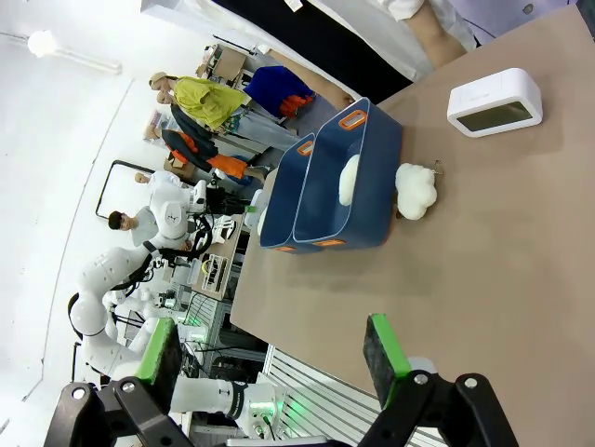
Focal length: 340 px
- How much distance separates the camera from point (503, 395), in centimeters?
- 29.6 centimeters
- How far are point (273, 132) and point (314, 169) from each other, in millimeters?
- 2371 millimeters
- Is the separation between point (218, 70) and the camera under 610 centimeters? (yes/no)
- yes
